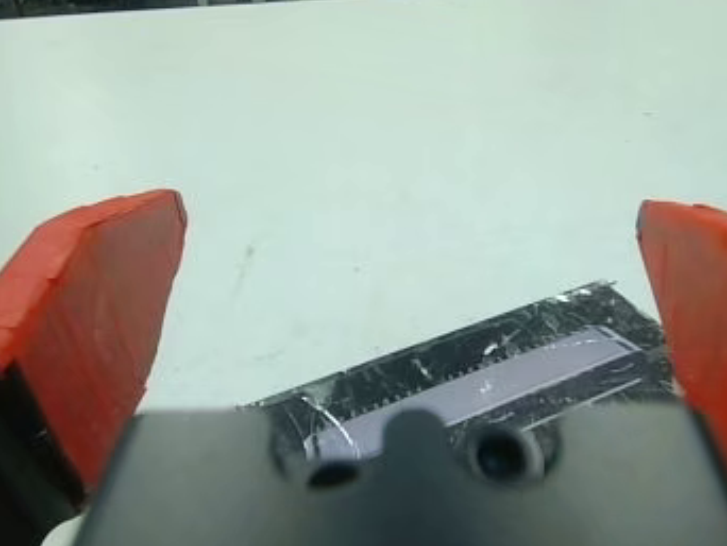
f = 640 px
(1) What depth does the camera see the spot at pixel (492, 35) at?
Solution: 0.476 meters
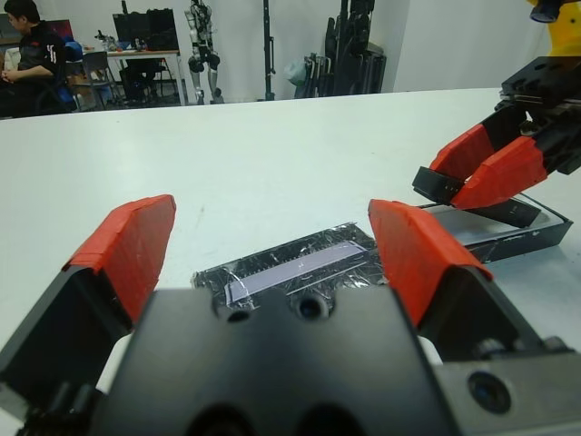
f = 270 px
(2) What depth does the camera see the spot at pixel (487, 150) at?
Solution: 0.190 meters
